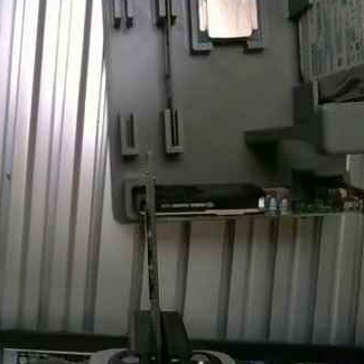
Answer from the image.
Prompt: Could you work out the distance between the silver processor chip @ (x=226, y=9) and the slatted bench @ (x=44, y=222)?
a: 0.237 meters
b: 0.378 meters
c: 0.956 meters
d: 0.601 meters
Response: a

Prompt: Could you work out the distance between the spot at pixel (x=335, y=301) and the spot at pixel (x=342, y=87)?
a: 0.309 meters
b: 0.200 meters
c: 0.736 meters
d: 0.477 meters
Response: b

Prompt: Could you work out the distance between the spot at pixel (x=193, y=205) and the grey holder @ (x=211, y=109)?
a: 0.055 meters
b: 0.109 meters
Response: b

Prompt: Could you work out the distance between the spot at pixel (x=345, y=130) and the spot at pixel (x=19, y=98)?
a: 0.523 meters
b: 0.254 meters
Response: b

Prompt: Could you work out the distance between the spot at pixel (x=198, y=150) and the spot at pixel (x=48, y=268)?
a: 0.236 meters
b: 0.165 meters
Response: b

